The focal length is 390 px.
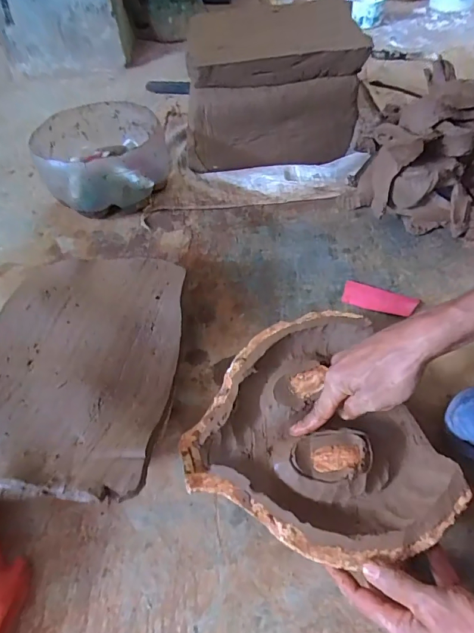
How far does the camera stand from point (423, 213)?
0.656 metres

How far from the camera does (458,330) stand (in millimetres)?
343

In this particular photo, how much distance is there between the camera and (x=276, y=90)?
2.299 ft

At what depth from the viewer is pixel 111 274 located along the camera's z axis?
0.561m

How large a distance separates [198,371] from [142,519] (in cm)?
19.2

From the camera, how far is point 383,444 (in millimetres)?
433

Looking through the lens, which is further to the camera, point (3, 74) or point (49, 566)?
point (3, 74)

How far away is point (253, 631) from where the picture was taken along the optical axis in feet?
1.225

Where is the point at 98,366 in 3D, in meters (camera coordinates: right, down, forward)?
(-0.169, 0.061, 0.480)

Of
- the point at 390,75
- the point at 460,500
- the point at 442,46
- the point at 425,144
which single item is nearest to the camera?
the point at 460,500

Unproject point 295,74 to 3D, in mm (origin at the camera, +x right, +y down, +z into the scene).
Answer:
(100, -416, 677)

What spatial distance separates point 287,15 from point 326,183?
0.310 metres

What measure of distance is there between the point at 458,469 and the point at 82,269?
0.526 meters

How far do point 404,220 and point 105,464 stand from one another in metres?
0.607

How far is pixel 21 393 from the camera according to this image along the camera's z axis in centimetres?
46.6

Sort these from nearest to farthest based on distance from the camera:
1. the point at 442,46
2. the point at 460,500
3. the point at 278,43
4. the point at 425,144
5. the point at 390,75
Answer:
the point at 460,500, the point at 425,144, the point at 278,43, the point at 390,75, the point at 442,46

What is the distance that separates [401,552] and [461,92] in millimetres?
596

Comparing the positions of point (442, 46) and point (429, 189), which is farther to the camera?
point (442, 46)

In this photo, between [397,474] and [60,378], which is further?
[60,378]

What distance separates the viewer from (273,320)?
1.984ft

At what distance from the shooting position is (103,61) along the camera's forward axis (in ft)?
3.954

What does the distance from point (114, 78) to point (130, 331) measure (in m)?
1.091

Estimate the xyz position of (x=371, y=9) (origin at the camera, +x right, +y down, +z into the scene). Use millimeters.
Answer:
(436, -992, 1272)
